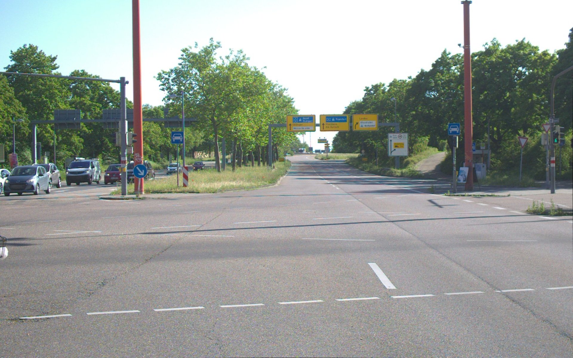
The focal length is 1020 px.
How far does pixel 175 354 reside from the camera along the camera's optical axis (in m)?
8.42

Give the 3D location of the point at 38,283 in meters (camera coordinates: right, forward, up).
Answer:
(-3.10, 12.88, -1.36)

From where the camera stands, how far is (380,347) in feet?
28.7

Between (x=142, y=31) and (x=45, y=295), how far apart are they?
37.1 meters

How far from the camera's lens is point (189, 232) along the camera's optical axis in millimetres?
22173

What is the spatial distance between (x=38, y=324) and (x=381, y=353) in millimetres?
3559

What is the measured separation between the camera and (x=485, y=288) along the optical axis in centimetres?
1277

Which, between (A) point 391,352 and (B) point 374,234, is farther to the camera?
(B) point 374,234

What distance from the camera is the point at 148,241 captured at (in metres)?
19.6

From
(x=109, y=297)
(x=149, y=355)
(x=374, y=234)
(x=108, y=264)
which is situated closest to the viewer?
(x=149, y=355)

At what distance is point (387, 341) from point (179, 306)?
2929mm

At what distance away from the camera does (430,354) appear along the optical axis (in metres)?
8.37

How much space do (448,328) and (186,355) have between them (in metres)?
2.71

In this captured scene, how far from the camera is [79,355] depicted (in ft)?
27.7

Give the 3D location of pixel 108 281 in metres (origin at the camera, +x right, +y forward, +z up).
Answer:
(-2.28, 13.25, -1.36)

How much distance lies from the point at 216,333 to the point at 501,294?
4253mm

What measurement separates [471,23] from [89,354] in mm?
48611

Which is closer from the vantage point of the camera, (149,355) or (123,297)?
(149,355)

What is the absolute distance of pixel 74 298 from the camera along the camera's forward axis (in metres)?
11.7

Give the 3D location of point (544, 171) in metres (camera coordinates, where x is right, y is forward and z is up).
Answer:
(18.53, 73.00, 0.30)

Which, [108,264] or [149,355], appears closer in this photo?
[149,355]

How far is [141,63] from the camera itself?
4812cm

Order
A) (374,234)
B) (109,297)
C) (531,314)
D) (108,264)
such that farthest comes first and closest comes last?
(374,234), (108,264), (109,297), (531,314)
